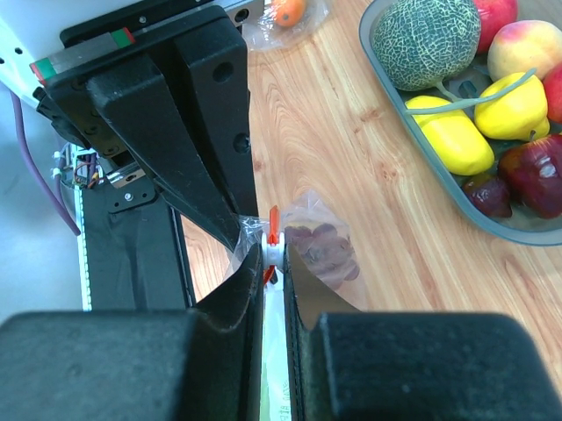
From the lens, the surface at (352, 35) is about 51 cm away.
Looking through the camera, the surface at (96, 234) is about 45 cm away.
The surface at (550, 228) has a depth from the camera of 37 cm.
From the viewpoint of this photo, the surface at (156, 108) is 11 cm away.
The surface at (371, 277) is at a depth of 39 cm.
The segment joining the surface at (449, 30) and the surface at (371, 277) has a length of 28 cm.
